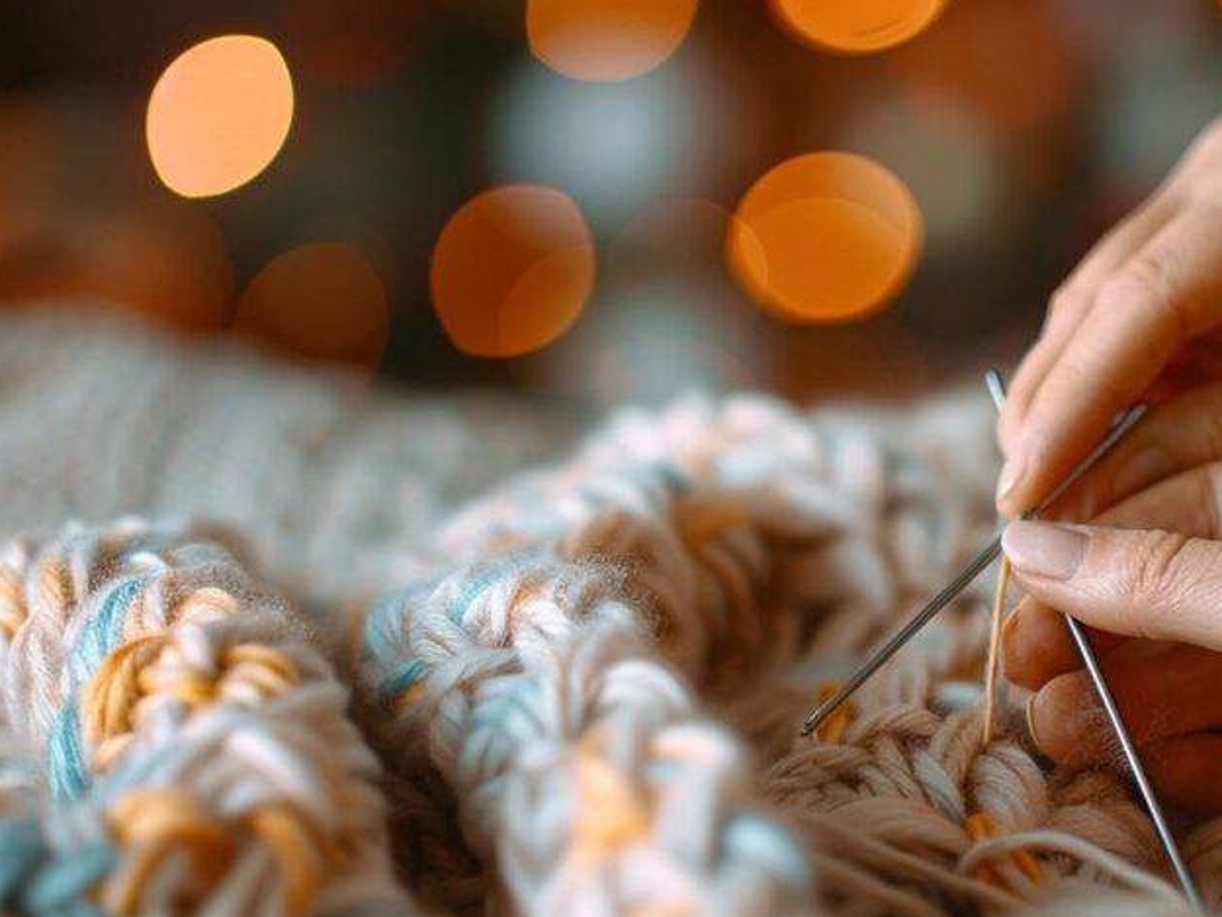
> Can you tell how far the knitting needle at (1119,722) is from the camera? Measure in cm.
43.5
